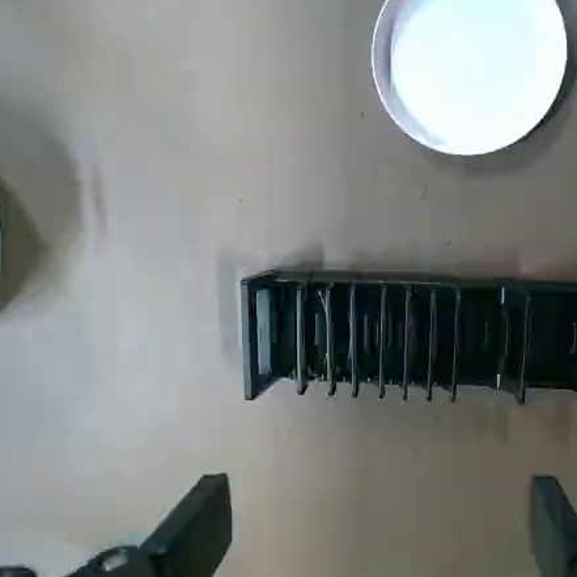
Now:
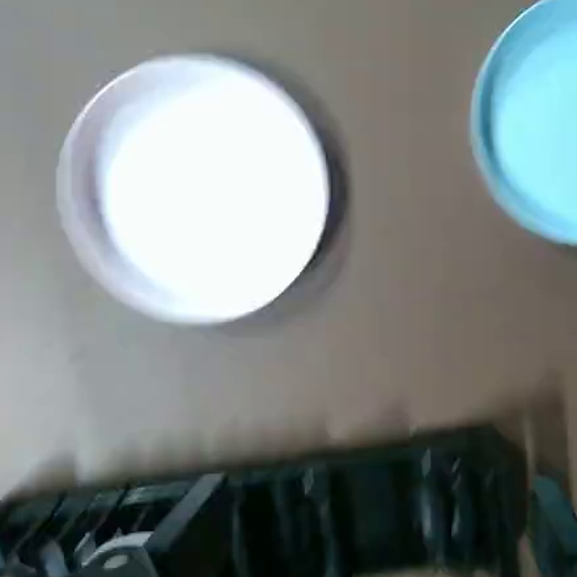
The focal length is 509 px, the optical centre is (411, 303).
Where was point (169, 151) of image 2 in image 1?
[449, 21]
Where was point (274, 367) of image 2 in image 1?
[489, 203]
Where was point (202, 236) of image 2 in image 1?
[459, 91]
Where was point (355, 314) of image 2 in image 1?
[561, 173]
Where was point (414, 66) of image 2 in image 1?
out of view
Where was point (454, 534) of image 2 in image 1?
out of view
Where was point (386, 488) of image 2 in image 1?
[556, 317]
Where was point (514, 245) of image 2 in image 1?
out of view
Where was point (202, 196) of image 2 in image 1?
[466, 60]
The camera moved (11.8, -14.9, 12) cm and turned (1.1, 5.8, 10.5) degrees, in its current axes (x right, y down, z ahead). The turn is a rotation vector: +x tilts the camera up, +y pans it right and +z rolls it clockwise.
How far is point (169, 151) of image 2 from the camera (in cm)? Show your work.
Match in image 1: (449, 21)
Lens distortion: small
Without the rotation = (449, 21) rotated by (-1.1, -5.8, -10.5) degrees = (347, 35)
Parallax in x = 347 - 169 = 178 px
Pixels from centre = 347 - 411 = -64 px
Depth = (focal length * move right - pixels from centre * move ahead) / parallax = (509 * 11.8 - (-64) * 12) / 178 = (6006.2 - (-768)) / 178 = 6774.2 / 178 = 38.1 cm
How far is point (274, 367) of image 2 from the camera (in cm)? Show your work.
Match in image 1: (489, 203)
Lens distortion: small
Without the rotation = (489, 203) rotated by (-1.1, -5.8, -10.5) degrees = (419, 206)
Parallax in y = 206 - 367 = -161 px
Pixels from centre = 206 - 303 = -97 px
Depth = (focal length * move down - pixels from centre * move ahead) / parallax = (509 * (-14.9) - (-97) * 12) / (-161) = (-7584.1 - (-1164)) / (-161) = -6420.1 / (-161) = 39.9 cm
